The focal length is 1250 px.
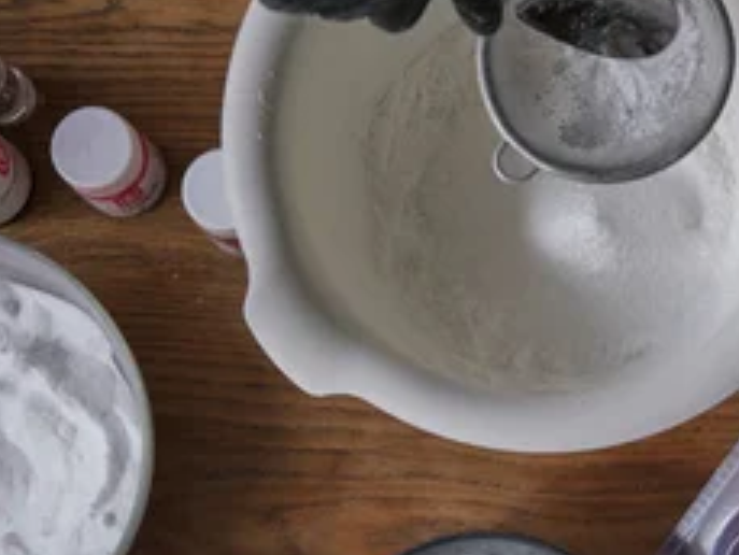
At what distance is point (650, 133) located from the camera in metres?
0.72

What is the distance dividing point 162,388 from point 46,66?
0.25 metres

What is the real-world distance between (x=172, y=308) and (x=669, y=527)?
37 cm

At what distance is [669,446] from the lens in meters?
0.82

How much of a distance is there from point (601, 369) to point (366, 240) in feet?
0.56

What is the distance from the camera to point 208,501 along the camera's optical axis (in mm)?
864

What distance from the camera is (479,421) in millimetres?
684

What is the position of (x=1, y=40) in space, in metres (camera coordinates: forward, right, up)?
(0.97, -0.26, 0.17)

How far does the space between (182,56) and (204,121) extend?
0.05 meters

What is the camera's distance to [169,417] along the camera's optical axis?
0.88m

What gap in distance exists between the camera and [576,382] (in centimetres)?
74

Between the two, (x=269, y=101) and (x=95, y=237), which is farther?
(x=95, y=237)

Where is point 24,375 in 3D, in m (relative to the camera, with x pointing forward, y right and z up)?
(0.87, -0.23, -0.07)

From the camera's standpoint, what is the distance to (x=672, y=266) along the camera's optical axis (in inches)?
30.2

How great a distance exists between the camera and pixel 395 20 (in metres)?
0.67

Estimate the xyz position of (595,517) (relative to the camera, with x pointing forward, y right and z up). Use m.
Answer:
(0.82, 0.15, -0.16)

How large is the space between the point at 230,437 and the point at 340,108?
239mm

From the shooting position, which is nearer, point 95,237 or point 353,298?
point 353,298

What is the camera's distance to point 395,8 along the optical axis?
654 mm

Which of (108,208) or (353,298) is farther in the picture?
(108,208)

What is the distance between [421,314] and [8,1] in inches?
15.9
